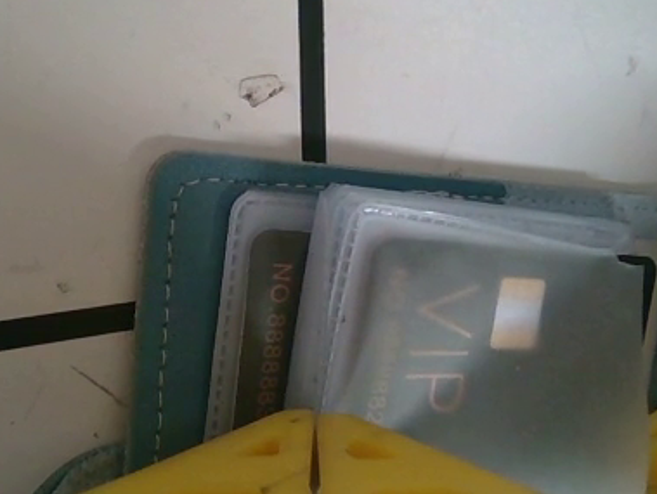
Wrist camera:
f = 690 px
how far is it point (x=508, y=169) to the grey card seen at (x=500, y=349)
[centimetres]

My estimate is 3.2 cm.

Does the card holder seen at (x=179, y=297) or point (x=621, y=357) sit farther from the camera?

Point (x=621, y=357) is deeper.

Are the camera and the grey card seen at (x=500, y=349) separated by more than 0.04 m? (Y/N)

Y

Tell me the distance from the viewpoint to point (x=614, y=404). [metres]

0.114 m, roughly.

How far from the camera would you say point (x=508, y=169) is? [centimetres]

Its depth is about 11.7 cm.

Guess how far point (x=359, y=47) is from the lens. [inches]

Approximately 4.0 in.

